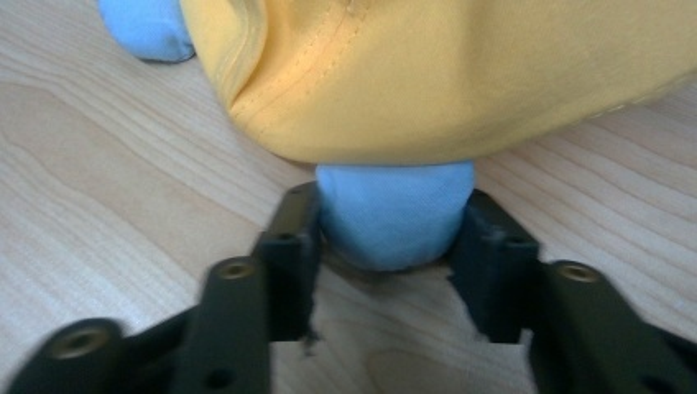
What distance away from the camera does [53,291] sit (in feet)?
0.343

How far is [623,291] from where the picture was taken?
0.108m

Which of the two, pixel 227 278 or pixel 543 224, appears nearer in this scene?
pixel 227 278

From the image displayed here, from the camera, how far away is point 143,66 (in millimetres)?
141

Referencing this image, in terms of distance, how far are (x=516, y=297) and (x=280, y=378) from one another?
64 mm

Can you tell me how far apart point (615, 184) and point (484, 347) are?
7.5 cm

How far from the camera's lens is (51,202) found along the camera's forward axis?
11.7 cm

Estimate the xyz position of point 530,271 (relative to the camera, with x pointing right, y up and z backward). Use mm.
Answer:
(36, -15, -71)

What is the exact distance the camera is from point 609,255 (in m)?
0.112

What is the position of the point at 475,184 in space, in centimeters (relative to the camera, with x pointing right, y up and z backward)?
(4.4, 0.4, -12.2)

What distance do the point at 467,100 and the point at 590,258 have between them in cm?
7.0

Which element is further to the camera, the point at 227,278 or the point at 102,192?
the point at 102,192

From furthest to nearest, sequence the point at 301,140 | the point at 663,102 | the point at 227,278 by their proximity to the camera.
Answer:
the point at 663,102 → the point at 301,140 → the point at 227,278

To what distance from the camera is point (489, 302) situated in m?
0.074

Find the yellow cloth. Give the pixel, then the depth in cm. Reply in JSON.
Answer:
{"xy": [444, 74], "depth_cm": 8.3}

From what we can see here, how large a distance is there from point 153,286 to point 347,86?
3.19 inches

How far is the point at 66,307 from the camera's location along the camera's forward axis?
103 millimetres

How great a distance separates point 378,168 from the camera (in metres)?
0.085

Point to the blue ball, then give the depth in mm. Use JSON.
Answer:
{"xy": [143, 28], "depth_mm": 128}
